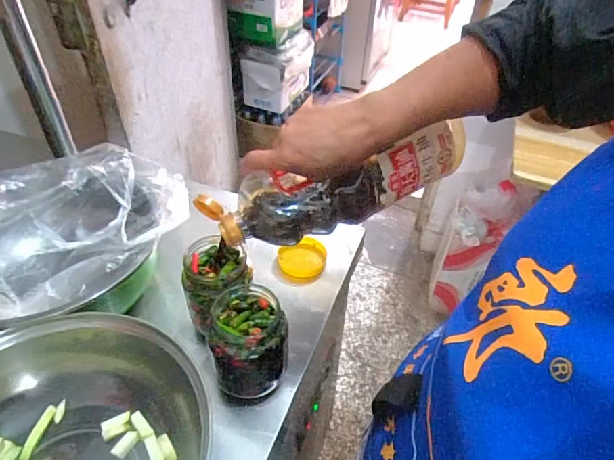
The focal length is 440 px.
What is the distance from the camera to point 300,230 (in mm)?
464

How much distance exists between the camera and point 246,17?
1.696 meters

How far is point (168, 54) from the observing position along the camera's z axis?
3.513ft

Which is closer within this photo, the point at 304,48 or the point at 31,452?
the point at 31,452

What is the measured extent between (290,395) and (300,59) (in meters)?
1.738

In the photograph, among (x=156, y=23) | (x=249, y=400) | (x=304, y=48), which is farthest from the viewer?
(x=304, y=48)

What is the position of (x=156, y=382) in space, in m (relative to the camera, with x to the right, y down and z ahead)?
(-0.155, 0.158, 0.465)

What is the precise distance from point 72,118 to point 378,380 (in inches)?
42.86

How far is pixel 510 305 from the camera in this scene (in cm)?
21.0

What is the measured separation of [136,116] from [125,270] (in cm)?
52.9

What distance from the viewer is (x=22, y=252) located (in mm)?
600

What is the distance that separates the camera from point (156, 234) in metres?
0.512

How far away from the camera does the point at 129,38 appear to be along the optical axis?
88.5 cm

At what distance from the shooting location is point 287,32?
5.999 ft

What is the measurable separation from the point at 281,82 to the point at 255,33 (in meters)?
0.234

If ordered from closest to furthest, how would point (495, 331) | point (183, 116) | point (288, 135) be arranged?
point (495, 331) → point (288, 135) → point (183, 116)

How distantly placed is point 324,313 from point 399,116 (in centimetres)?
27.9

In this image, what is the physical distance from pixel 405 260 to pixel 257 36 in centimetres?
109.4

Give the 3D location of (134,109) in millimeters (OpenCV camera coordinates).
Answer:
(-353, -247, 925)

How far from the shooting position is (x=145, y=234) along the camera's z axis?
0.506 metres

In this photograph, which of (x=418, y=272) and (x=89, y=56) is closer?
(x=89, y=56)

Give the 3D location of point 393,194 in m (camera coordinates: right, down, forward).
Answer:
(0.096, -0.039, 0.475)

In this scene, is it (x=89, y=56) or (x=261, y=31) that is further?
(x=261, y=31)
